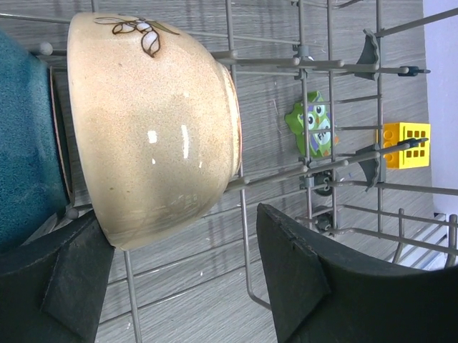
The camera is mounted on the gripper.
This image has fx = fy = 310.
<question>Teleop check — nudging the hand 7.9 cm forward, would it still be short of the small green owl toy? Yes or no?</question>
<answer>yes</answer>
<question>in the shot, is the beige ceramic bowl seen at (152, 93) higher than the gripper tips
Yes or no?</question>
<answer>yes</answer>
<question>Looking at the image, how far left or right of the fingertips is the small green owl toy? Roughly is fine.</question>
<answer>right by 15 cm</answer>
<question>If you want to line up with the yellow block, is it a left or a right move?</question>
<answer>right</answer>
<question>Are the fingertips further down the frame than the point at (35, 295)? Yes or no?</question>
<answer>no</answer>
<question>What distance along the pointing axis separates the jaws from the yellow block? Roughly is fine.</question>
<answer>23 cm</answer>
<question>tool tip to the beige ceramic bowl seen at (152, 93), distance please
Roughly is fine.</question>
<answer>6 cm</answer>
